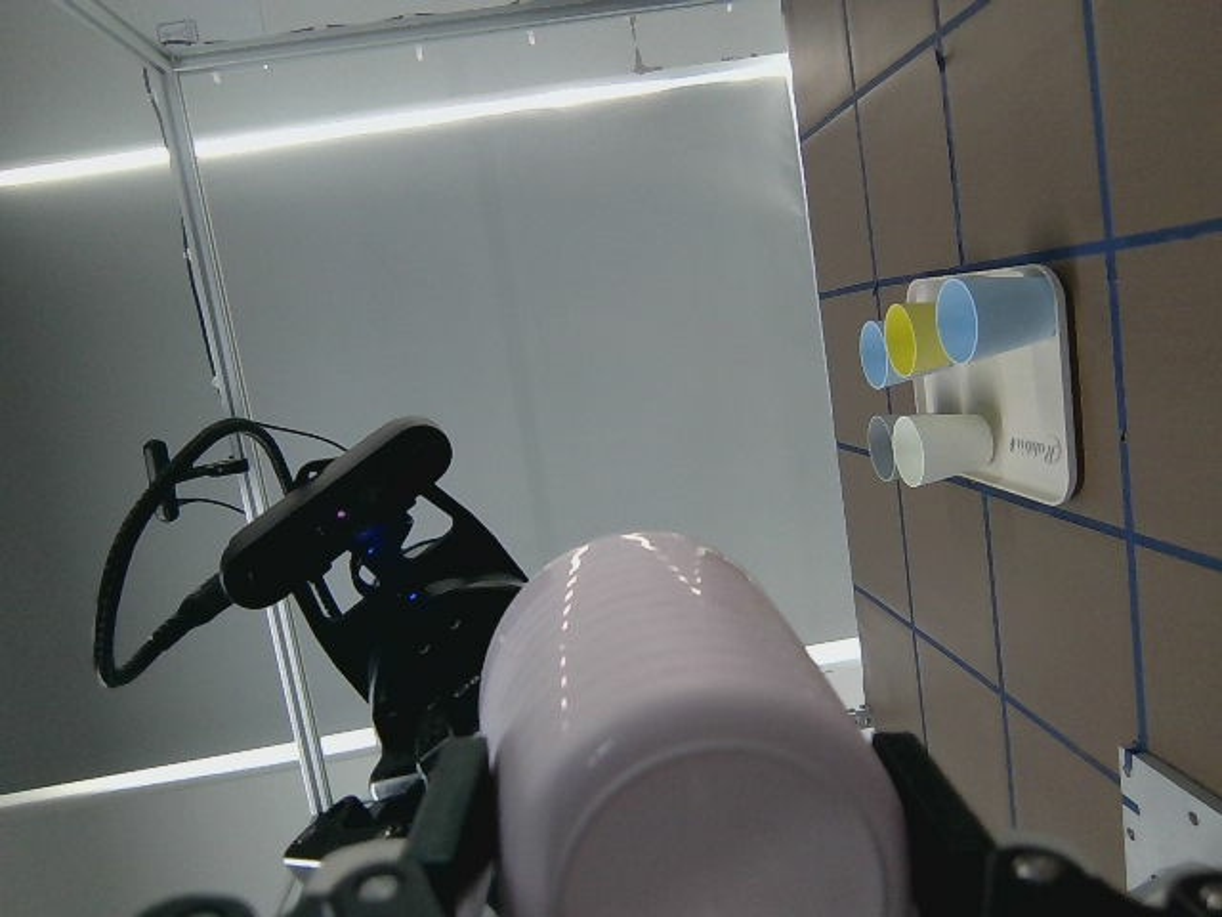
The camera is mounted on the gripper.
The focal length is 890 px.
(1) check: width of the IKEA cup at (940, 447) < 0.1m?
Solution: Yep.
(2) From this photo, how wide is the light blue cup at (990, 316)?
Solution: 0.064m.
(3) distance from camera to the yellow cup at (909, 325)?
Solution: 0.895m.
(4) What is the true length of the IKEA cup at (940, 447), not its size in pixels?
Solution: 0.100m.
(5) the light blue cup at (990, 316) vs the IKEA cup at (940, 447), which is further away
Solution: The IKEA cup.
